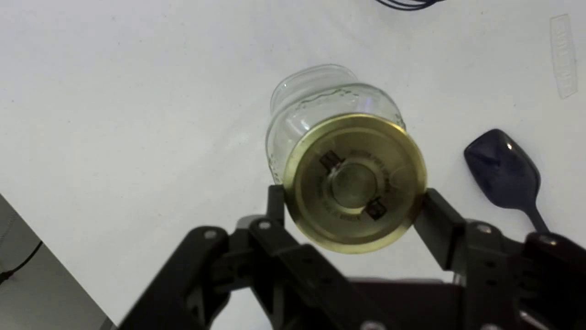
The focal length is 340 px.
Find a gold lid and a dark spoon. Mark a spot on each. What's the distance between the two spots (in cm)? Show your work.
Gold lid: pixel (355, 175), depth: about 14.9 cm
Dark spoon: pixel (503, 168), depth: about 32.6 cm
Offset across the image: about 17.7 cm
Depth offset = 32.6 - 14.9 = 17.7 cm
Straight-line distance = sqrt(offset across the image^2 + depth offset^2) = sqrt(17.7^2 + 17.7^2) = 25.0 cm
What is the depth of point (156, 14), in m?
0.282
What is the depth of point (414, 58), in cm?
30.1
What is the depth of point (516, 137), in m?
0.331
